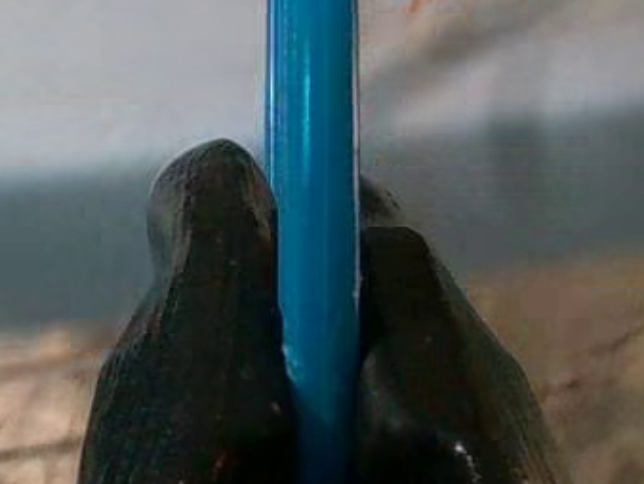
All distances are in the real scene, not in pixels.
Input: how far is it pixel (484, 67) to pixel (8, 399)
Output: 97.3 cm
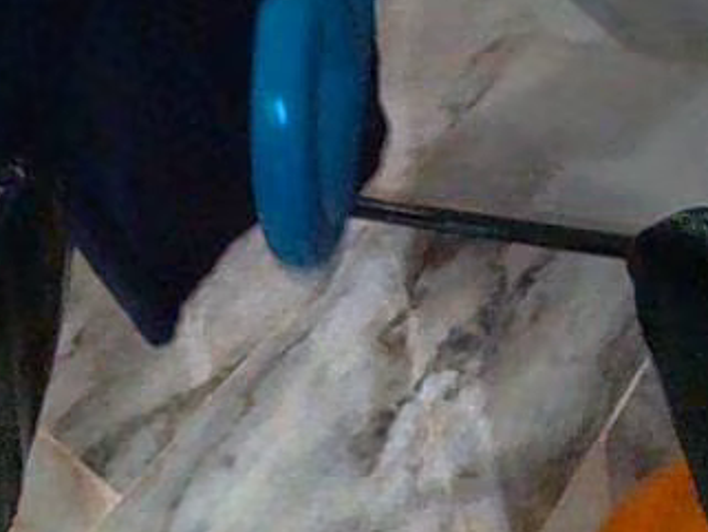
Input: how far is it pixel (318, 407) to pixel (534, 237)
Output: 26.9 cm
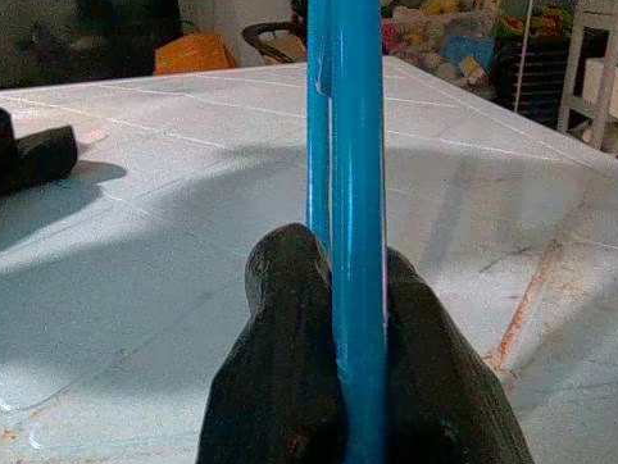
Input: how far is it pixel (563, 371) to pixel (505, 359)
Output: 1.8 cm
